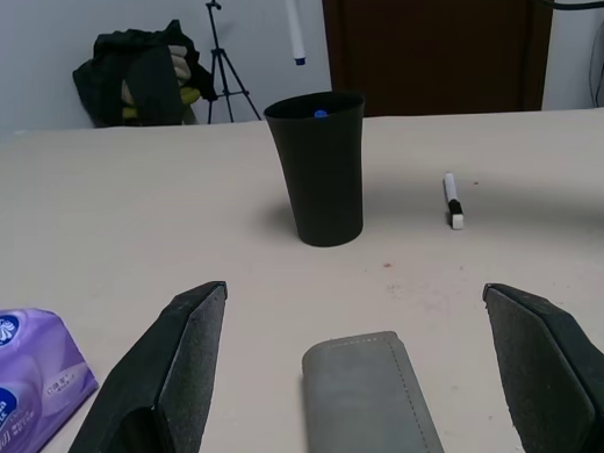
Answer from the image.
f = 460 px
nearer to lens (the spot at pixel x=0, y=60 / the spot at pixel x=495, y=253) - the spot at pixel x=495, y=253
3D distance between the spot at pixel x=495, y=253 and the spot at pixel x=452, y=107 - 1.98 m
the spot at pixel x=452, y=107 camera distance - 2.15 m
estimated depth of the spot at pixel x=318, y=69 - 2.36 m
more distant: the spot at pixel x=244, y=430 or the spot at pixel x=581, y=308 - the spot at pixel x=581, y=308
